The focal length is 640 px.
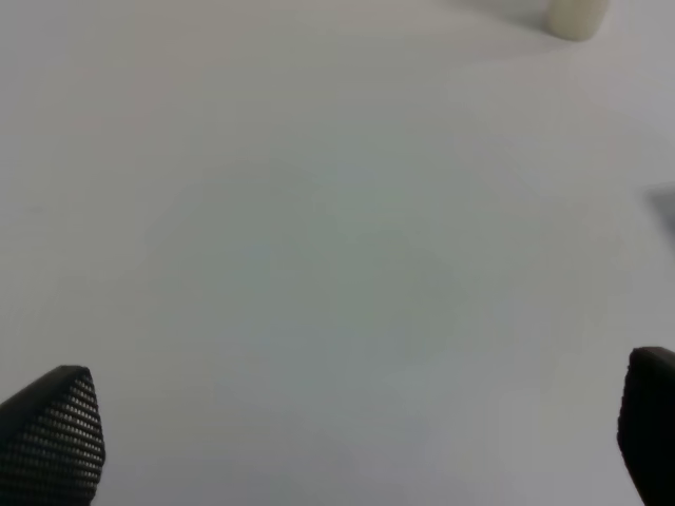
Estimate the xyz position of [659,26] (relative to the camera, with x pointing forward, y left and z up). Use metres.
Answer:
(0.568, -0.279, 0.200)

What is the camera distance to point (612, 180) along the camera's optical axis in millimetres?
470

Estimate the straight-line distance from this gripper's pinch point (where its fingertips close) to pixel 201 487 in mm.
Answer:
255

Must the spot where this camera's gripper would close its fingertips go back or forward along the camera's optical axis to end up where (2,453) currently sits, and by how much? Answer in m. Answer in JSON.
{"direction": "back", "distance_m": 0.030}

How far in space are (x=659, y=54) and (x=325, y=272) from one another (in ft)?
1.171

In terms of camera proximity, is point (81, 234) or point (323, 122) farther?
point (323, 122)

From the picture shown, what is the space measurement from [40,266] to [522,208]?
323mm

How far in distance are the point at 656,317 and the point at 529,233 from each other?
94mm

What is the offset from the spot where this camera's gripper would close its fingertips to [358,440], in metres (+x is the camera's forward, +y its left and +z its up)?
(0.240, -0.006, -0.076)

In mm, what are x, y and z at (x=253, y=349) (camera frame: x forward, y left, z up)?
(387, 53, -57)

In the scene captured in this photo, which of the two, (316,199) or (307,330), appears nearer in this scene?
(307,330)

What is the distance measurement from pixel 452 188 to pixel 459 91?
0.326 feet

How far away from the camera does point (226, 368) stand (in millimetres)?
380

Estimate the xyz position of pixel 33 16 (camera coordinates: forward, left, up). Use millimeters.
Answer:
(543, 257, 200)

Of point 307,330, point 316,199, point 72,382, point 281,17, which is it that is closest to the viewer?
point 72,382

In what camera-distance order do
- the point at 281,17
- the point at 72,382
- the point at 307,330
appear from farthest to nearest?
the point at 281,17, the point at 307,330, the point at 72,382

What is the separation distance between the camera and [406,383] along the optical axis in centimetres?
37.9

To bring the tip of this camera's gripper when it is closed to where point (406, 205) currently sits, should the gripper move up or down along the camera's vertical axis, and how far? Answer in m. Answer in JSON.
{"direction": "up", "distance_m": 0.063}

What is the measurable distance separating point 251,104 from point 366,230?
14.4cm

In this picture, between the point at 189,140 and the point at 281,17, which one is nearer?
the point at 189,140

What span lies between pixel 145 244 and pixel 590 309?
290 millimetres

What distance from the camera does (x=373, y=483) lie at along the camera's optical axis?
0.348 meters

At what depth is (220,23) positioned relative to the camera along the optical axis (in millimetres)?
547

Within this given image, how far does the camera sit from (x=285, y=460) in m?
0.353

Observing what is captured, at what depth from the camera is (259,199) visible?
1.470 feet

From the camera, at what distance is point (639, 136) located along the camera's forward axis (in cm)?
49.5

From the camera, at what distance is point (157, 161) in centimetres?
46.2
